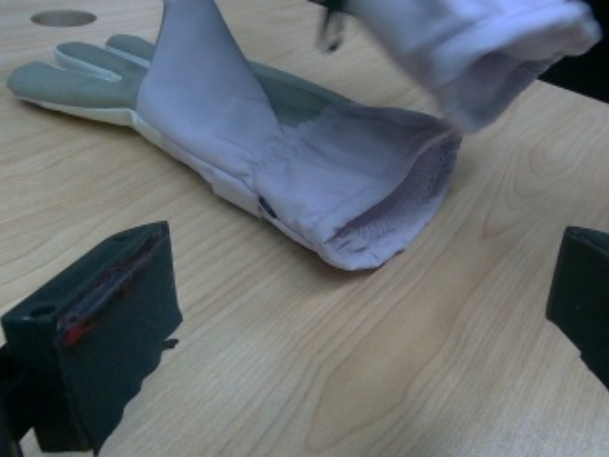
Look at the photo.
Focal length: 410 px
### Say the depth of the point at (x=124, y=267).
7.3 centimetres

### What's the z-distance of the point at (x=273, y=374) from the camera?
13.3 centimetres

### Is the distance from the camera to the point at (x=77, y=298) greater than the distance to the point at (x=50, y=158)?
no

### Checking: how far is the point at (x=137, y=73) from my camera right now?
23.4 centimetres

### Compute the depth of the point at (x=181, y=334) in camera coordinates.
14.2 centimetres

### Give me the range from the camera to the point at (x=250, y=84).
20.9 centimetres

### How long would a straight line from the point at (x=50, y=158) to the point at (x=77, y=298) be?
18.0 centimetres

